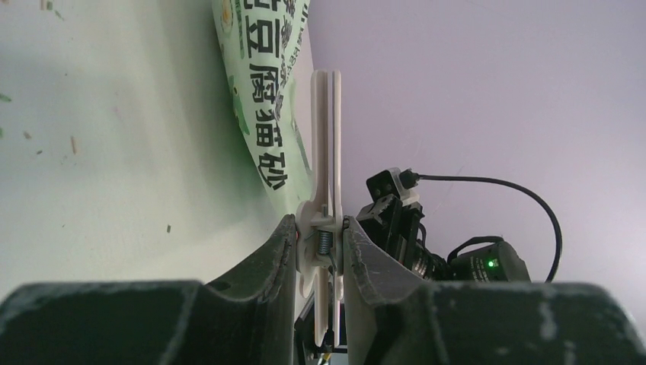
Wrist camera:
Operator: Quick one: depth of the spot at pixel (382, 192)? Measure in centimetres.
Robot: around 39.8 cm
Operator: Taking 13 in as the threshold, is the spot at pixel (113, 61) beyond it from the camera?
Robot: no
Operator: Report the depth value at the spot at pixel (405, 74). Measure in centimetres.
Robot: around 74.3 cm
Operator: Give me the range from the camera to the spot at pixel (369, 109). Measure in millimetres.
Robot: around 769 mm
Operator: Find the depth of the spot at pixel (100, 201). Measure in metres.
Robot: around 0.178 m
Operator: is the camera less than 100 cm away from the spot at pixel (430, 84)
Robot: yes
